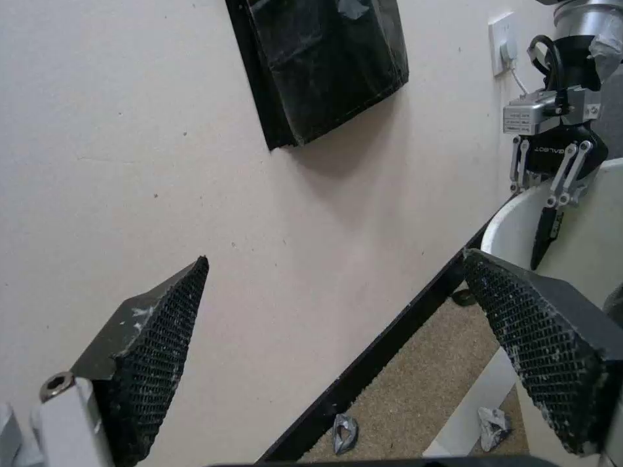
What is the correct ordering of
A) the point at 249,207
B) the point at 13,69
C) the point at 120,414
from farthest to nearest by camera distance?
the point at 249,207 > the point at 13,69 > the point at 120,414

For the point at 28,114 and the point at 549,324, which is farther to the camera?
the point at 28,114

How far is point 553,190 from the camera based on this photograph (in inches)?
12.68

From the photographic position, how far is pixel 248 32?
0.461 meters

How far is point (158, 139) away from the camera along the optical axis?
1.392ft

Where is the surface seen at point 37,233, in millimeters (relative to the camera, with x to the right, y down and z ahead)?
(-325, 0, 373)

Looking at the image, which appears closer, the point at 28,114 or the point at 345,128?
the point at 28,114

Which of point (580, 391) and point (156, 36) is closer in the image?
point (580, 391)

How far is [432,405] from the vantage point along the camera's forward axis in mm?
568

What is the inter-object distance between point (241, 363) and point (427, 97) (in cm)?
53.2

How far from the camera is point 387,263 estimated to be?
658mm

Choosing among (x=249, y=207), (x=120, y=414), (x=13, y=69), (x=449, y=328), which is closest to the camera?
(x=120, y=414)

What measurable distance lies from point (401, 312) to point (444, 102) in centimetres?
35.4

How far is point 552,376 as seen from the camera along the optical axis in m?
0.083

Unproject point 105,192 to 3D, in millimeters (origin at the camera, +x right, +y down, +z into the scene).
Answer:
(-261, -39, 402)

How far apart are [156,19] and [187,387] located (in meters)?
0.390

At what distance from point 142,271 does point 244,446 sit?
0.284 meters

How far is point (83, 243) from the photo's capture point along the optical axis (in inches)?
15.61

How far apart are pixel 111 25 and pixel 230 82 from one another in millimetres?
151

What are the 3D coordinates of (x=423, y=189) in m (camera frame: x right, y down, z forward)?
(0.243, -0.071, 0.685)

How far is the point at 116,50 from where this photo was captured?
388 mm

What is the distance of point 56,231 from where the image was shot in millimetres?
381

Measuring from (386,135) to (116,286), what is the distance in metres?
0.491
